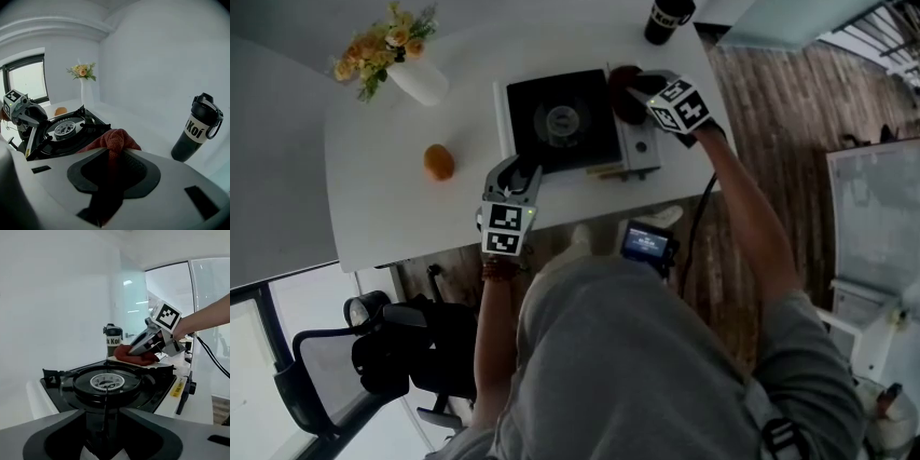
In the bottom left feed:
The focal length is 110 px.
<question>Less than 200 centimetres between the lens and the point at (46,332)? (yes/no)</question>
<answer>yes</answer>
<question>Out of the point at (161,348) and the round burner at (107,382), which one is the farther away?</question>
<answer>the point at (161,348)</answer>
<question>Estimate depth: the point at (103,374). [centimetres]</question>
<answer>19.2 centimetres</answer>
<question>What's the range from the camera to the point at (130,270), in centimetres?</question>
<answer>163.1 centimetres</answer>
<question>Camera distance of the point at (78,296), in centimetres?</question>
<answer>100.5 centimetres</answer>
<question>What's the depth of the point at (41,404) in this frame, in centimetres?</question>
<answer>11.4 centimetres</answer>
